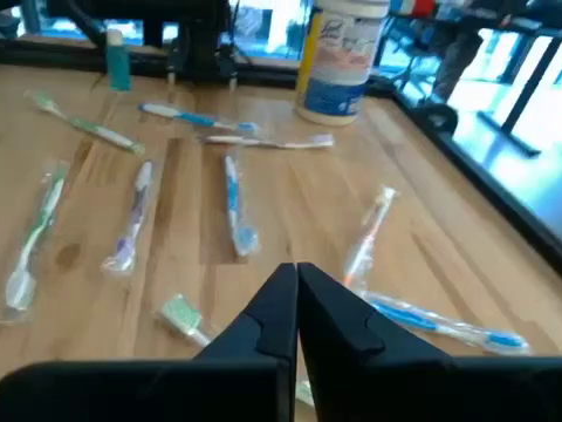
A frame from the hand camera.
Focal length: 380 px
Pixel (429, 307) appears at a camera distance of 335 mm.
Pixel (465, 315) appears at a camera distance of 334 mm.
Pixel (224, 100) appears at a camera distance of 622 mm.
